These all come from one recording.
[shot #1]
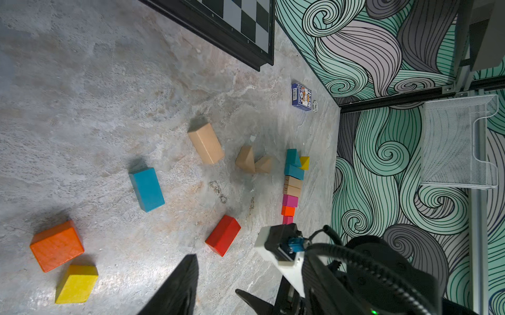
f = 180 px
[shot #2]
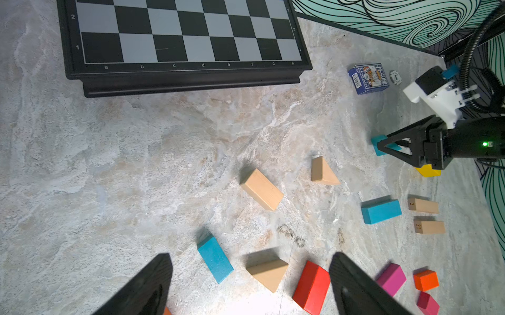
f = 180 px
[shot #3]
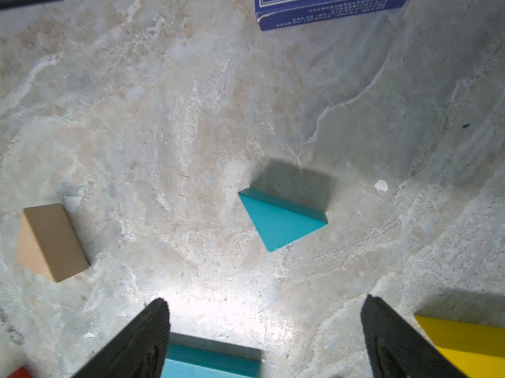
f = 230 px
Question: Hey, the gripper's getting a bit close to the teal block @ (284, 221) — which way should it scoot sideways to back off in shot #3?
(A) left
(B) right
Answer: (A)

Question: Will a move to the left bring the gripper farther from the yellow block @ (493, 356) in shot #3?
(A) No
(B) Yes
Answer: (B)

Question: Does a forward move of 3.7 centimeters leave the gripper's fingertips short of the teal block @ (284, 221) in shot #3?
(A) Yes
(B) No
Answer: (A)

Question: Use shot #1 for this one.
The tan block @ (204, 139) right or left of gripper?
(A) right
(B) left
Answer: (B)

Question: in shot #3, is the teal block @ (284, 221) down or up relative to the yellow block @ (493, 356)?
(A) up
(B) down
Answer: (A)

